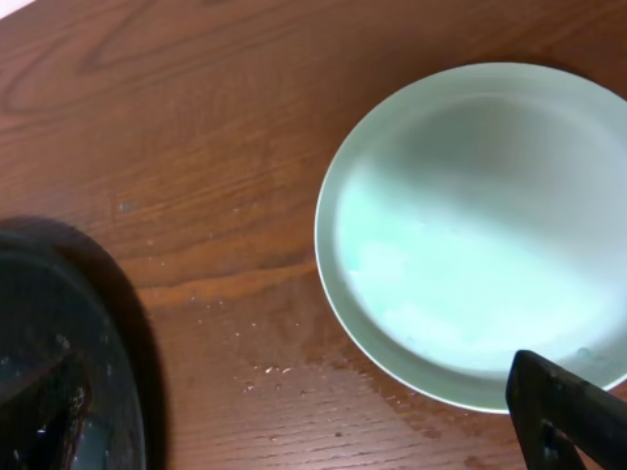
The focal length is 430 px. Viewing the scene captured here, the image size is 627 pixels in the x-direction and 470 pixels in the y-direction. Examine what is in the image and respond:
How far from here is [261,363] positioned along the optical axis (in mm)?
283

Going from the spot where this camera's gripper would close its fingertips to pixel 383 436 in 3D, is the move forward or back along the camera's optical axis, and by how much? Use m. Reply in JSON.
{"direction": "forward", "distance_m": 0.160}

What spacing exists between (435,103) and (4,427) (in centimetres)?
25.3

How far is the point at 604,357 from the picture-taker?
220mm

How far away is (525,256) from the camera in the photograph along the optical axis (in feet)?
0.80

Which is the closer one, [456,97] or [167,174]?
[456,97]

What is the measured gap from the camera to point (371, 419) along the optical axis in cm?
25.8

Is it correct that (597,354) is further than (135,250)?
No

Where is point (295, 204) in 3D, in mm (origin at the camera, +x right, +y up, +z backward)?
(-13, 21, -297)

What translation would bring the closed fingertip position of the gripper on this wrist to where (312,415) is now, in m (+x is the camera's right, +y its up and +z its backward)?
(0.005, -0.080, -0.173)

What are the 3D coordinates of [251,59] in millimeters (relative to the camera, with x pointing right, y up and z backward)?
(-49, 138, -328)

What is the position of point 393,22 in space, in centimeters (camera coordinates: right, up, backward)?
(5.6, 15.0, -30.0)

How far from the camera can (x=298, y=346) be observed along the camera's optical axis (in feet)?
0.91

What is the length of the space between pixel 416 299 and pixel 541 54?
0.17 meters

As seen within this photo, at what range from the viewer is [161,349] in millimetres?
306

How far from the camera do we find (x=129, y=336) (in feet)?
1.03

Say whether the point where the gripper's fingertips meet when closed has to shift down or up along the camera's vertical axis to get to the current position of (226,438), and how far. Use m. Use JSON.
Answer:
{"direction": "down", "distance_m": 0.102}

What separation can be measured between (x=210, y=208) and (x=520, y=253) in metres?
0.21

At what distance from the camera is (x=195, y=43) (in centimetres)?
34.6

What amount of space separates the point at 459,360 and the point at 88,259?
0.947ft

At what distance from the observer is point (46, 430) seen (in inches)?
3.13

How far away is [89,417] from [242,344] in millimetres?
137

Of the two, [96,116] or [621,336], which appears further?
[96,116]

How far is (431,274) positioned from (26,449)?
8.53 inches

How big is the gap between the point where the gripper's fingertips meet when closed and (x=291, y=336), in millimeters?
189
